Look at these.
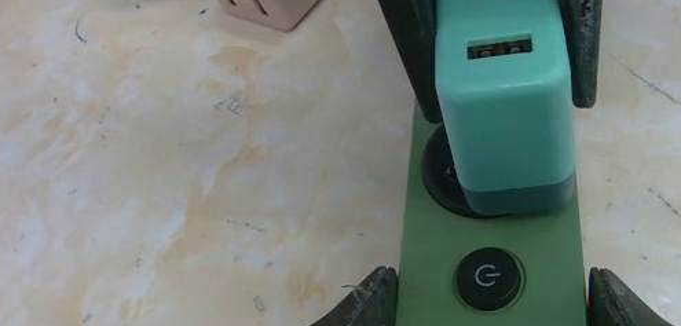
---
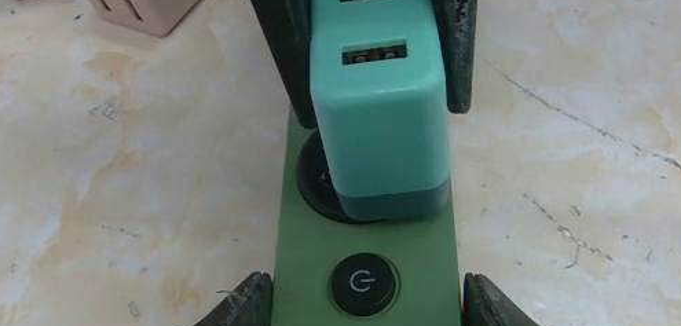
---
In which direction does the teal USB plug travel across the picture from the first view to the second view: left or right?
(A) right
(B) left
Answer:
B
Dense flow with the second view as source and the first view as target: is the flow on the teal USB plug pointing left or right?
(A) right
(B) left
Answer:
A
